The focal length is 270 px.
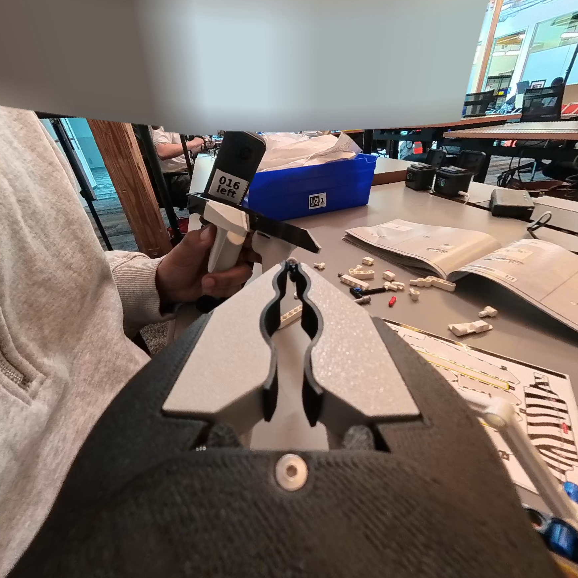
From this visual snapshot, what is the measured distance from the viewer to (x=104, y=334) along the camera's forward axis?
0.721 feet

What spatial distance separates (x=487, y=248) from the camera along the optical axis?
1.149 feet

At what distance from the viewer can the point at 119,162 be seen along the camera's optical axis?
5.122 ft

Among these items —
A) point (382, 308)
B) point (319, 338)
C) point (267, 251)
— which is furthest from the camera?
point (382, 308)

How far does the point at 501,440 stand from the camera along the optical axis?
6.46 inches

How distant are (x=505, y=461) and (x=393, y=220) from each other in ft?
1.36

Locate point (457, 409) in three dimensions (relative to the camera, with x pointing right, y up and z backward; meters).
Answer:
(0.041, -0.029, -0.065)

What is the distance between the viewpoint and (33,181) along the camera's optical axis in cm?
18.3

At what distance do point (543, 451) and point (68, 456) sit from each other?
0.28 meters

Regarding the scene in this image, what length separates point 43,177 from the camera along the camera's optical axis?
19.0cm

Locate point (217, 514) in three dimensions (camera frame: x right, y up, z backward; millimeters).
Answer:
(-12, -38, -45)

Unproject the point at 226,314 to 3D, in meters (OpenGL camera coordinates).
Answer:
(-0.022, -0.009, -0.096)

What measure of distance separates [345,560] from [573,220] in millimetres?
646

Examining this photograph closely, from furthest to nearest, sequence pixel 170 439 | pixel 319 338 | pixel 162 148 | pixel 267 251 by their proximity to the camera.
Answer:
1. pixel 162 148
2. pixel 267 251
3. pixel 319 338
4. pixel 170 439

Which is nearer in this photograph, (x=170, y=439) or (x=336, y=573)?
(x=336, y=573)

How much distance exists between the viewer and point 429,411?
2.52 inches

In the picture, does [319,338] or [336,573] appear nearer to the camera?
[336,573]

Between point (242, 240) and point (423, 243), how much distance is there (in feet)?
0.83

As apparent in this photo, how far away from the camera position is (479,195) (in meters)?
0.60

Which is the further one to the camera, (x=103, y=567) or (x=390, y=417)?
(x=390, y=417)

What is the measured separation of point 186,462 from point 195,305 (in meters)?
0.29

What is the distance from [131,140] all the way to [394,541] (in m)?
1.99

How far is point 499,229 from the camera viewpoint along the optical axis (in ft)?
1.44
